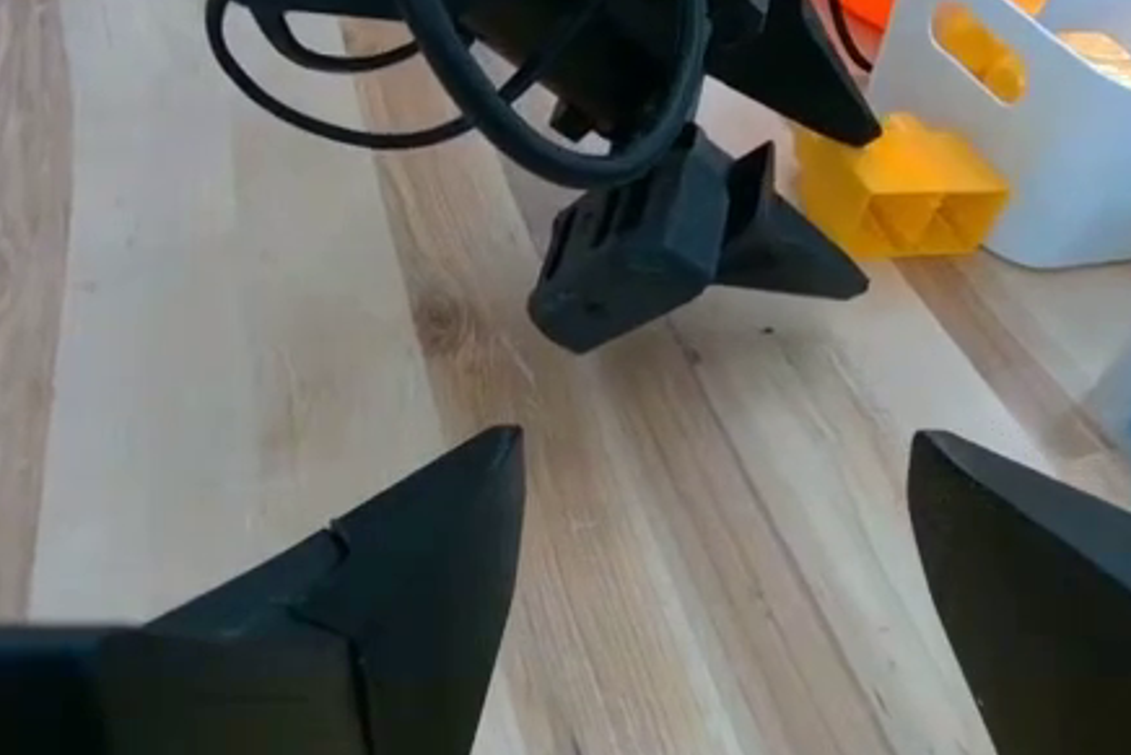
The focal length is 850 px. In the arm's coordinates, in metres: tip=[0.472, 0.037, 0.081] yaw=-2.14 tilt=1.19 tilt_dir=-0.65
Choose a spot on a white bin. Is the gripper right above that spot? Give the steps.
White bin: pixel (1116, 201)
Spot straight below the gripper: (605, 747)
Offset right in the image ≈ 0.178 m
Offset up in the image ≈ 0.192 m
Image right, in the arm's axes = (cos(yaw), sin(yaw)) = (cos(-2.14), sin(-2.14)) = (-0.539, -0.842)
Image up, in the arm's axes = (-sin(yaw), cos(yaw)) = (0.842, -0.539)
Move = offset right × image right + offset up × image up = 0.178 × (-0.539, -0.842) + 0.192 × (0.842, -0.539) = (0.066, -0.253) m
New position = tip + move = (0.472, 0.037) + (0.066, -0.253) = (0.538, -0.216) m
Distance to move = √(0.066² + (-0.253)²) = 0.261 m
Lined up (within 0.02 m)? 0.261 ≥ 0.02, so no
